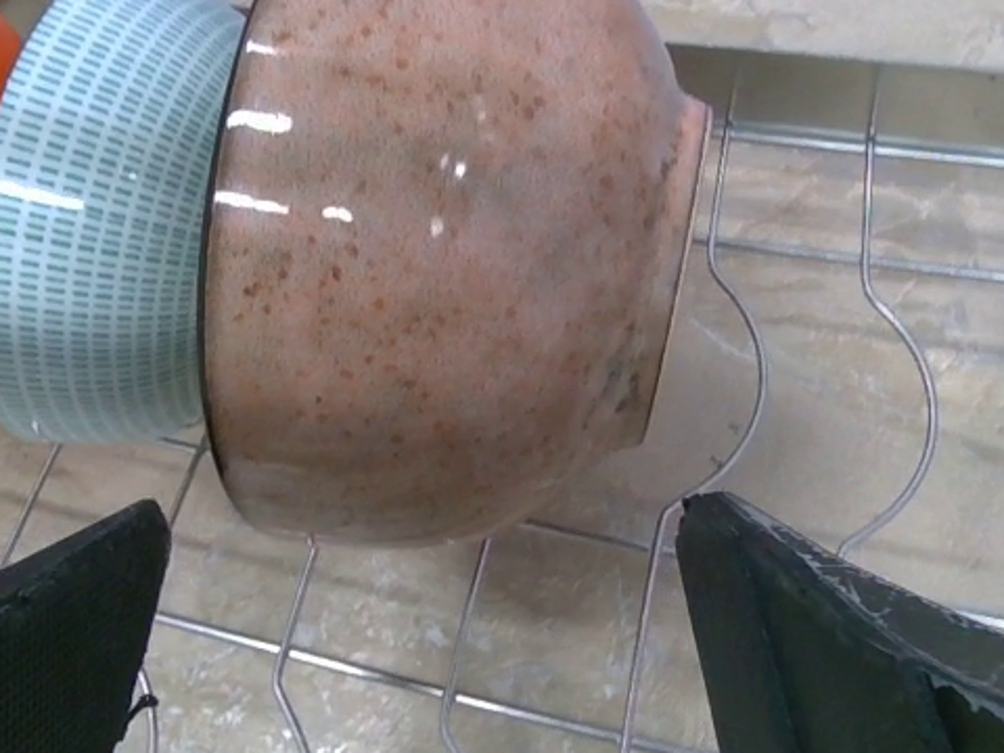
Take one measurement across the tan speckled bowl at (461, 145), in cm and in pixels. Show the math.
Actual span ≈ 7.0 cm
Edge pixels: (216, 180), (683, 264)
Apparent span = √((683 − 216)² + (264 − 180)²) = 474 px
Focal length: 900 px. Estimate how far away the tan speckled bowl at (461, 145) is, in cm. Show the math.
Distance from the camera = focal length × actual span / apparent span = 900 × 7.0 / 474 = 13.3 cm
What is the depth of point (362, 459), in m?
0.13
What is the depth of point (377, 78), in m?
0.12
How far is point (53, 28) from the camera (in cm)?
17.0
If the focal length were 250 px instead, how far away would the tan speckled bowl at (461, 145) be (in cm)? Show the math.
Distance from the camera = focal length × actual span / apparent span = 250 × 7.0 / 474 = 3.7 cm
